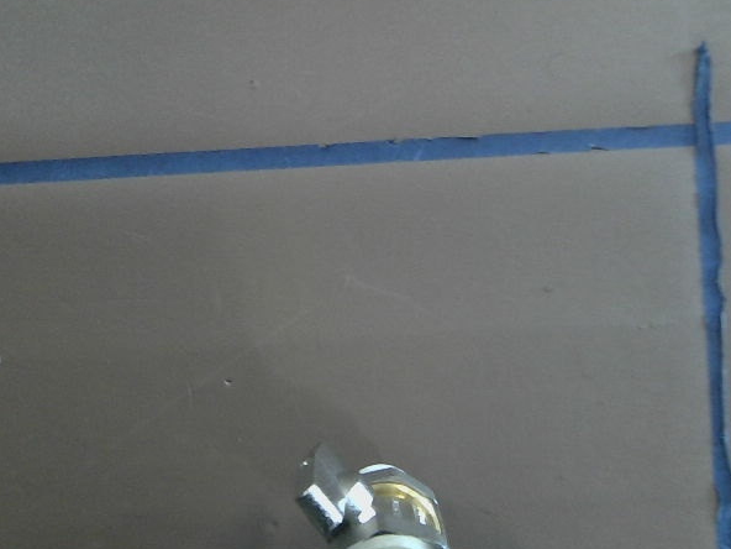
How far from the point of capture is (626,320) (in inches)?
9.95

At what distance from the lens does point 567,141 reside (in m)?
0.255

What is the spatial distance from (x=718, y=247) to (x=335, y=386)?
0.178 metres

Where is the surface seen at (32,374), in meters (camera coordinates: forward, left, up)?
(0.250, 0.147, -0.044)

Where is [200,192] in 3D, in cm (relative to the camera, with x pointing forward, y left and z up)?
(25.3, 7.3, 3.6)

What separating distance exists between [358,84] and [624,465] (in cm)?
20.3

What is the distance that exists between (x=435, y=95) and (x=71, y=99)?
162 millimetres

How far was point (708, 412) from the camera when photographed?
251 mm

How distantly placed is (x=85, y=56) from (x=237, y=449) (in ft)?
0.613

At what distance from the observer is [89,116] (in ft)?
0.832

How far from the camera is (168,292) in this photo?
9.91 inches

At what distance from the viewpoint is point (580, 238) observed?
0.254 meters

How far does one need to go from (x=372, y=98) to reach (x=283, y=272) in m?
0.086

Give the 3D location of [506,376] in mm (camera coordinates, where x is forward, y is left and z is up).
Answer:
(252, -62, -45)

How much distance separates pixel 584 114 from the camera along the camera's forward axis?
0.255 meters

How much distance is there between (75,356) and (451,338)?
165mm

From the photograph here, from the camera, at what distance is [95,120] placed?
254 millimetres

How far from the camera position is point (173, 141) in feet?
0.832
